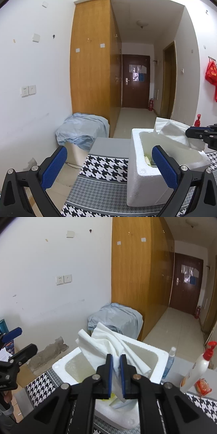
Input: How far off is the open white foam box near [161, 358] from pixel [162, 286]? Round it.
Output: Best guess: 75 inches.
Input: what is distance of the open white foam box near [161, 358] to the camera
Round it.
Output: Roughly 7 inches.
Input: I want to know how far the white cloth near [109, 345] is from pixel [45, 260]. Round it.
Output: Somewhere around 38 inches.
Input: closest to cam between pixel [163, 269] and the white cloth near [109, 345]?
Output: That's the white cloth near [109, 345].
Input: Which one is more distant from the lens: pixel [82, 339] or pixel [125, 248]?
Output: Pixel [125, 248], by depth.
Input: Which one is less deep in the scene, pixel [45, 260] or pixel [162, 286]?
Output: Pixel [45, 260].
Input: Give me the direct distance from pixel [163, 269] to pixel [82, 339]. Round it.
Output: They're about 76 inches apart.
